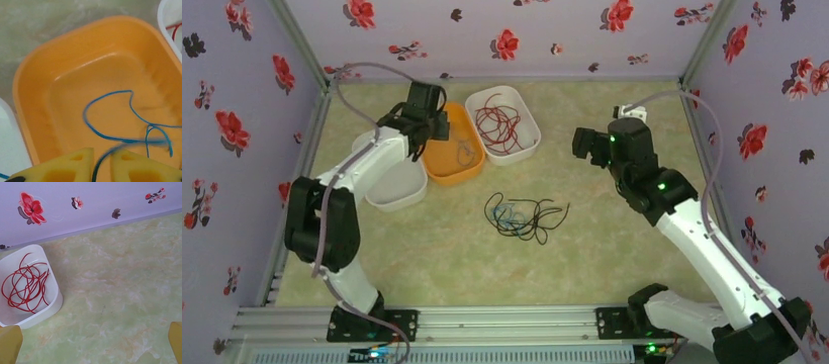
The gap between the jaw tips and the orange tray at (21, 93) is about 5.2 inches.
